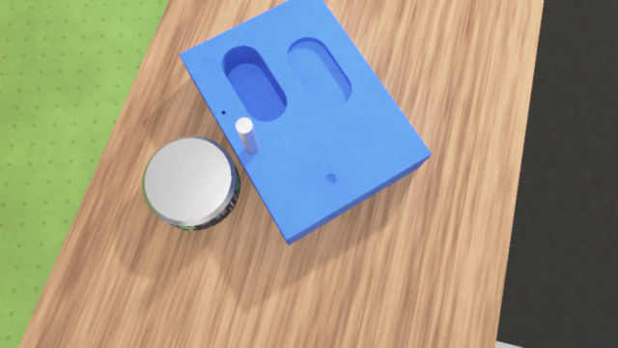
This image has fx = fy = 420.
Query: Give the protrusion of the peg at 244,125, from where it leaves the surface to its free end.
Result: roughly 5.4cm
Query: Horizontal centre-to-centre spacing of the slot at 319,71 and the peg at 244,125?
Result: roughly 9.8cm
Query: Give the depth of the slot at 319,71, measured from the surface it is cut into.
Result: roughly 0.7cm
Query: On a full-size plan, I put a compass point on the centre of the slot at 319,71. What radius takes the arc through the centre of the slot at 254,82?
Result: roughly 6.2cm
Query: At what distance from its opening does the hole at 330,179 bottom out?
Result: roughly 0.3cm
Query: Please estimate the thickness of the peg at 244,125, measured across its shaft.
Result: roughly 1.3cm
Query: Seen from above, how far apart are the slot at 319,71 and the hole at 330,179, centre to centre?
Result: roughly 10.6cm
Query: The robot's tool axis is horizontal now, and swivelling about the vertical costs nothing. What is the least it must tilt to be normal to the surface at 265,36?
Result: roughly 90°
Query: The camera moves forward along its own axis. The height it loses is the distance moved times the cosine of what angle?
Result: roughly 16°
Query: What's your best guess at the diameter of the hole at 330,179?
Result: roughly 1.0cm
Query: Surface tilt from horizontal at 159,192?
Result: roughly 0°
